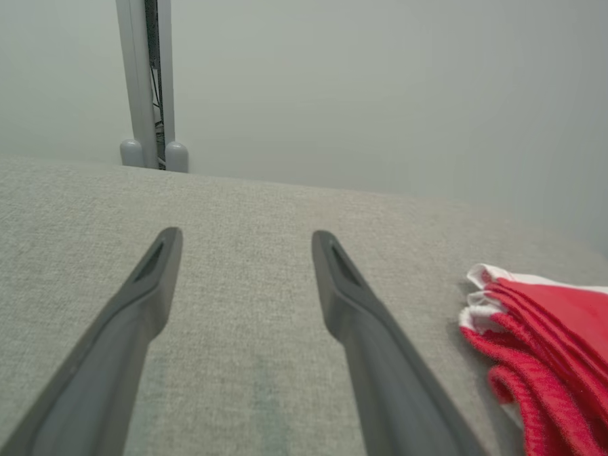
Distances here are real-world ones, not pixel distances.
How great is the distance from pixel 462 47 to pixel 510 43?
0.067 metres

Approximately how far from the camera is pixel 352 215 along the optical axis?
273 mm

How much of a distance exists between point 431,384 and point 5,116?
26.79 inches

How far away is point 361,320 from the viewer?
79 mm

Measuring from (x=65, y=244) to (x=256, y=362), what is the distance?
0.439 ft

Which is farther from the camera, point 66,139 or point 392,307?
point 66,139

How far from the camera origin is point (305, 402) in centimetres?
14.6

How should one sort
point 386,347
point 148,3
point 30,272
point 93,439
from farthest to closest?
point 148,3 → point 30,272 → point 386,347 → point 93,439

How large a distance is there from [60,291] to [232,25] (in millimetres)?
431

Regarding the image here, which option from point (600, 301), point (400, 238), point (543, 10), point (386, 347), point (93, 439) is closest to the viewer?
point (93, 439)

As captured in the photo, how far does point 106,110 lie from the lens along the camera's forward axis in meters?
0.486

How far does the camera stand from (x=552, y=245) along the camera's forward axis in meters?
0.305

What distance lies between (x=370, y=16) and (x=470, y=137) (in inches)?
10.31

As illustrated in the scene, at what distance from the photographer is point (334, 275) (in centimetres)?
9.0

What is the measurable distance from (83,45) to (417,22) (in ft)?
1.547

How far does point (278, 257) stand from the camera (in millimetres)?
212

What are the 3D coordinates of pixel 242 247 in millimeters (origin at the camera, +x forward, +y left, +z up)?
(213, 40, -13)

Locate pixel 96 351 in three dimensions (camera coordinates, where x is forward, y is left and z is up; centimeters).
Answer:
(6.0, 4.0, -2.5)

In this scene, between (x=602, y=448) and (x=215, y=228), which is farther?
(x=215, y=228)

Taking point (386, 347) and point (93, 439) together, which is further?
point (386, 347)

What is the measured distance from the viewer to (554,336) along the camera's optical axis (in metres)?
0.164

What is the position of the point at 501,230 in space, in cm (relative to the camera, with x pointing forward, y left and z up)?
(30.8, -16.5, -0.1)

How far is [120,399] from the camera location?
2.33 inches
